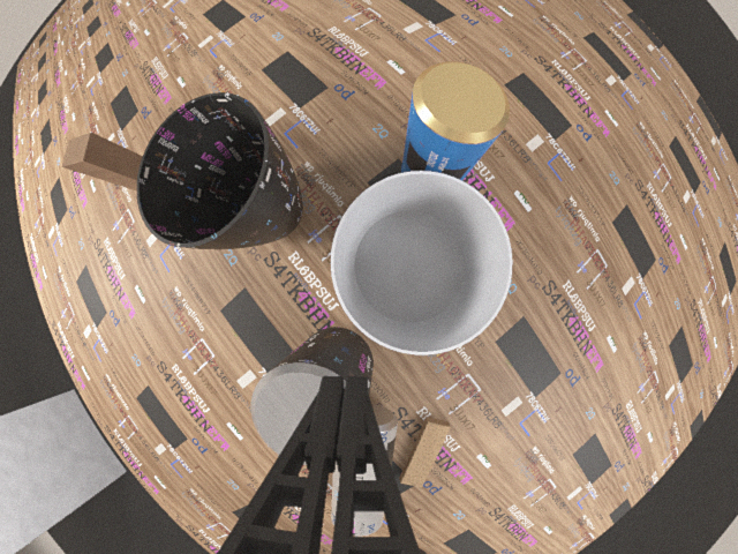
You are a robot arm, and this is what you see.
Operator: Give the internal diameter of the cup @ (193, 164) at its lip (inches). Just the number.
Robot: 3
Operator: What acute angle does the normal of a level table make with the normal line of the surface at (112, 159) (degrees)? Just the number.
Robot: 90
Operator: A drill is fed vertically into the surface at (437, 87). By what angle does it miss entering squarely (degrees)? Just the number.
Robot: 0
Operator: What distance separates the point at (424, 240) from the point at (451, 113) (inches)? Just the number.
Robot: 5
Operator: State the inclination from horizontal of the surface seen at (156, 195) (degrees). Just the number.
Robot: 88
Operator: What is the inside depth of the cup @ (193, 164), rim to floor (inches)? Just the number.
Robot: 5
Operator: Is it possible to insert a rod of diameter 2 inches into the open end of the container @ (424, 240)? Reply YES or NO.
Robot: YES.
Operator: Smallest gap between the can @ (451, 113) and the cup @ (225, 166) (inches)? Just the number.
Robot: 3
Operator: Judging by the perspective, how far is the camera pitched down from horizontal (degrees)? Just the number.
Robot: 87
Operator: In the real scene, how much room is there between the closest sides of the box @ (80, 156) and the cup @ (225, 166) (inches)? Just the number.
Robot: 3
